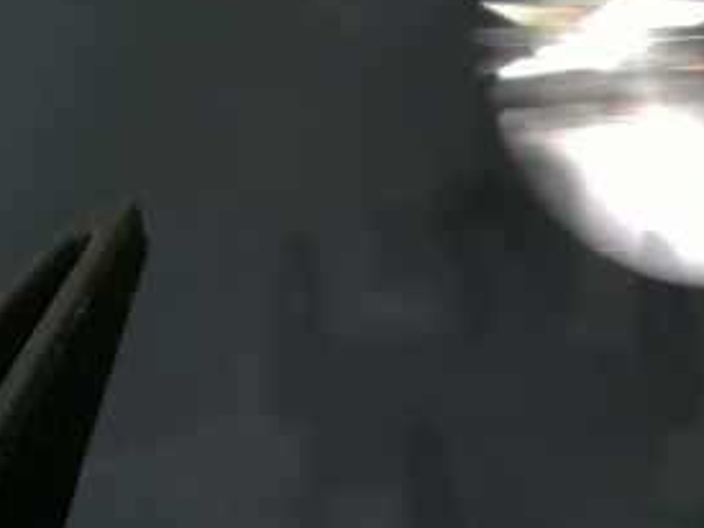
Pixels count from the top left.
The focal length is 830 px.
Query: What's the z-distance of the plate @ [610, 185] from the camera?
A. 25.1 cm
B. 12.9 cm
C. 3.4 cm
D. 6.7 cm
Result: A.
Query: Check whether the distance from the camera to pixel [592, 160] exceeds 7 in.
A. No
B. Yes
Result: B.
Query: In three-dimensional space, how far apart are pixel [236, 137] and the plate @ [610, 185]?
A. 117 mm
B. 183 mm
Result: A.
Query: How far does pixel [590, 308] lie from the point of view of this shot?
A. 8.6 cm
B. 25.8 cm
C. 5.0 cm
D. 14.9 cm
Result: B.
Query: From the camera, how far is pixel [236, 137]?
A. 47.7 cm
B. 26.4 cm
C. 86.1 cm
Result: B.
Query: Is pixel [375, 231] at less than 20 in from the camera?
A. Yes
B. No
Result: A.
